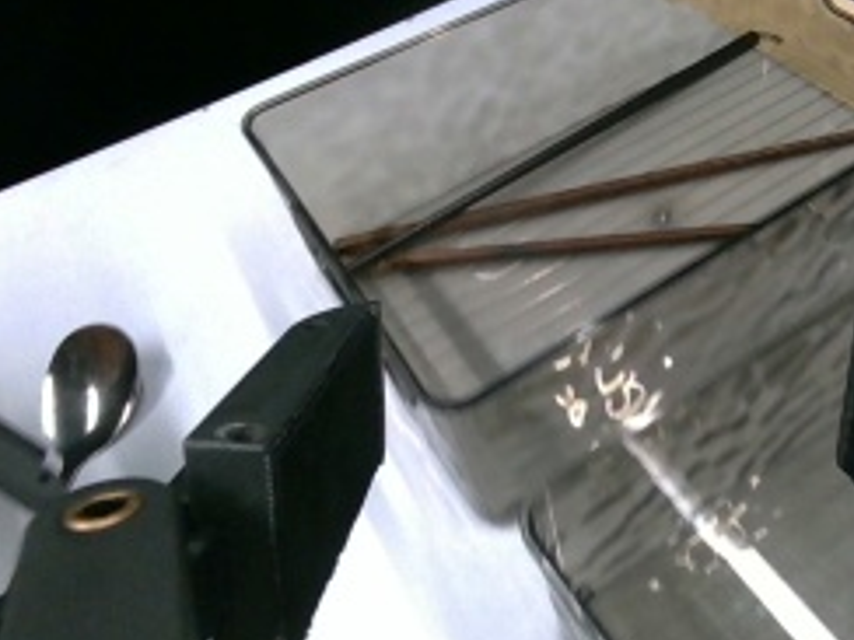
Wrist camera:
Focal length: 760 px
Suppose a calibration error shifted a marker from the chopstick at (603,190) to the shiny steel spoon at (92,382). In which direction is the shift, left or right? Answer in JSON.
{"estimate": "left"}

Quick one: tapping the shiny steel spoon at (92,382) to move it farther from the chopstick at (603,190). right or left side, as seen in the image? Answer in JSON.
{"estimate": "right"}

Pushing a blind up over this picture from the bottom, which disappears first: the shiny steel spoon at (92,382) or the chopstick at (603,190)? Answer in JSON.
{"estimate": "the shiny steel spoon"}

